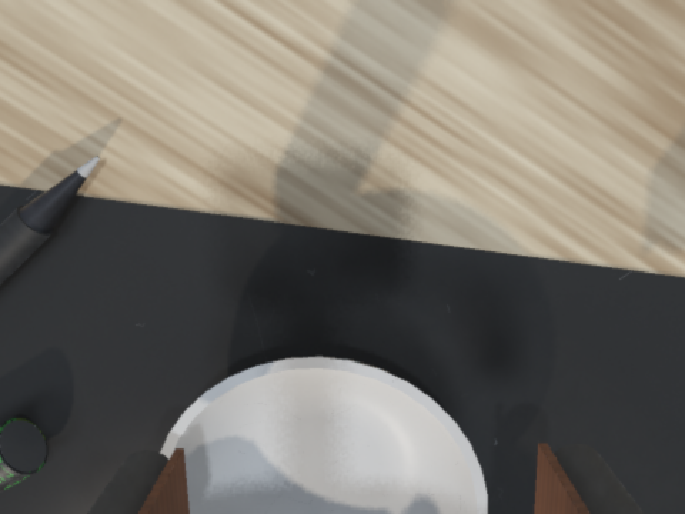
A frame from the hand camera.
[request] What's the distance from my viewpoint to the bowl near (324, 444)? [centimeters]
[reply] Somewhere near 17.4 centimeters.
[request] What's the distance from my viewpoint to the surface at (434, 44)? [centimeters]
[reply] Somewhere near 15.0 centimeters.
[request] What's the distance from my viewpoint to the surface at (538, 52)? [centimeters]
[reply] Somewhere near 14.9 centimeters.
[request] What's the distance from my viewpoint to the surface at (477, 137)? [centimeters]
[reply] Somewhere near 15.5 centimeters.
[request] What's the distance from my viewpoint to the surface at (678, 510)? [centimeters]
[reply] Somewhere near 17.7 centimeters.
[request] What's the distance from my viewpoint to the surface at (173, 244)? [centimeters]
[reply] Somewhere near 16.6 centimeters.
